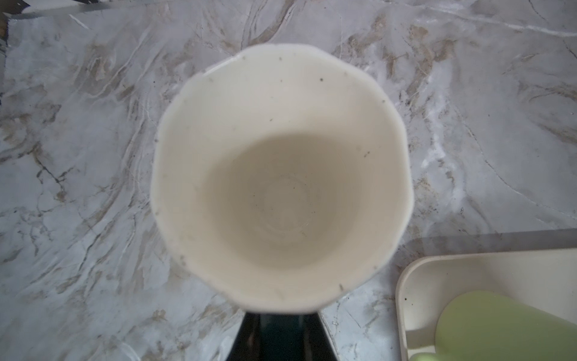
* **camera-nearest of the spot at (51,342) and the spot at (75,43):** The spot at (51,342).
* **camera-to-spot at (110,204) distance:** 0.21 m.
* **the spot at (141,88) depth from viewpoint:** 0.22 m.
* **depth to the spot at (447,146):** 0.19 m.
